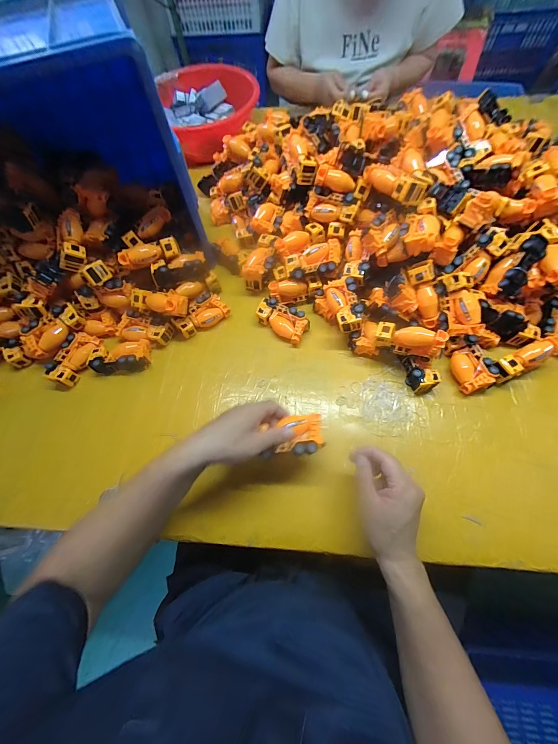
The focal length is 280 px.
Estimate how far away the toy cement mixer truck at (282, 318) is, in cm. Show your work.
Opposite edges: (257, 306), (307, 331)
True span ≈ 10.7 cm
Span in the image = √((307 − 257)² + (331 − 306)²) = 56 px
Depth = focal length × true span / span in the image = 280 × 10.7 / 56 = 53.5 cm
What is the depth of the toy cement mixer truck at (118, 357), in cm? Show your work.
Opposite edges: (88, 362), (150, 355)
True span ≈ 11.8 cm
Span in the image = √((150 − 88)² + (362 − 355)²) = 62 px
Depth = focal length × true span / span in the image = 280 × 11.8 / 62 = 53.3 cm
